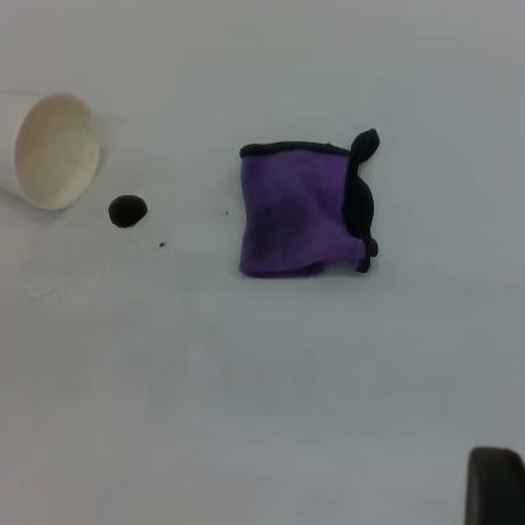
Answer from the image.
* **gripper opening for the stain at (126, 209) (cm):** 3
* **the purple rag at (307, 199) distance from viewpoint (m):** 0.58
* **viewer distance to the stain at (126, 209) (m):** 0.60
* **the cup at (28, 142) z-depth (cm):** 58
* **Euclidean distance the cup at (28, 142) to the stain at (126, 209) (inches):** 3
